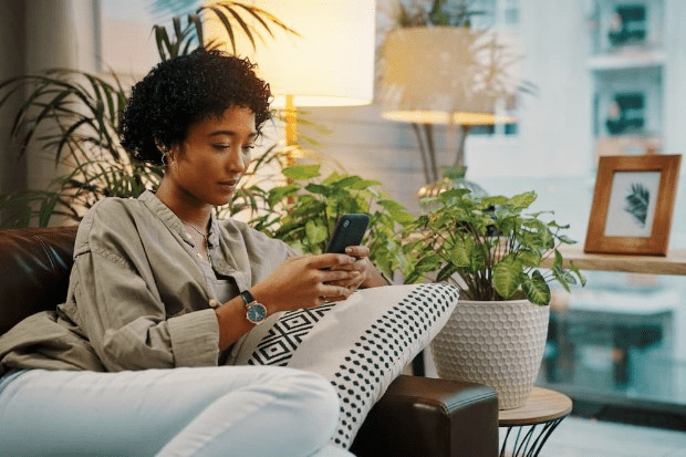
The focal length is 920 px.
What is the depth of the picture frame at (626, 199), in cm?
276.6
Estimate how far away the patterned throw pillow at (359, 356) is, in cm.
157.8
